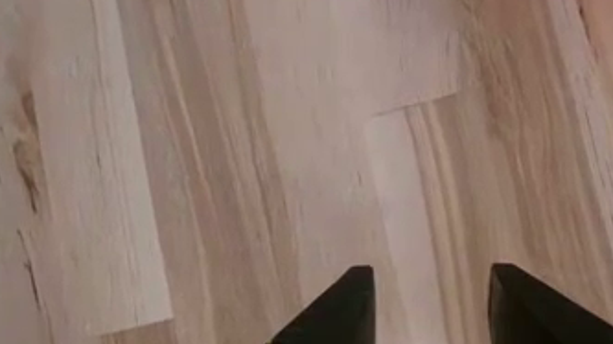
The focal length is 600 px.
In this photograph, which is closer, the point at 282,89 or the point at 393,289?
the point at 393,289

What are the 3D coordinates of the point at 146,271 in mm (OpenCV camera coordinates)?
(-62, 39, 244)

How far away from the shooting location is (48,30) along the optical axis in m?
0.270

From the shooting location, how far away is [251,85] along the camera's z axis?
242 millimetres

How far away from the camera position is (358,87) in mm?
230

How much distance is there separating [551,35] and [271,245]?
13.1 cm

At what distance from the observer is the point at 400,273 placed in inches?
8.52

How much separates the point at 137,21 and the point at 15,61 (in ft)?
0.188

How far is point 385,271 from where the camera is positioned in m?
0.218

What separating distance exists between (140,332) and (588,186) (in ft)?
0.584

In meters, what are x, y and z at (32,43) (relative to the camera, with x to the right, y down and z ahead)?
(-0.115, -0.054, 0.272)

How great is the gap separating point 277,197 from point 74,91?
10.0 centimetres

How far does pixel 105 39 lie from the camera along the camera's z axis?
0.860ft

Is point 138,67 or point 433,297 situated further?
point 138,67

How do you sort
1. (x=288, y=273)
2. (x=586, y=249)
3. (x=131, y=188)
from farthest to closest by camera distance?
(x=131, y=188) > (x=288, y=273) > (x=586, y=249)

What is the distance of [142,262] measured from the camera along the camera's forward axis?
0.245 meters

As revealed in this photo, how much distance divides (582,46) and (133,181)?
18.1cm

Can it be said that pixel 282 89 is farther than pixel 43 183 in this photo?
No

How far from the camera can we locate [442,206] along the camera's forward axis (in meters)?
0.215

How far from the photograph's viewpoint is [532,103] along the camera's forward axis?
0.211 metres

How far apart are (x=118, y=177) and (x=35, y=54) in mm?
67

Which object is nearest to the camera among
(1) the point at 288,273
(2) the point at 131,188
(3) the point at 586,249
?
(3) the point at 586,249

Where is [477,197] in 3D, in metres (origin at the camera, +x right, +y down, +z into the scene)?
(0.063, 0.009, 0.212)
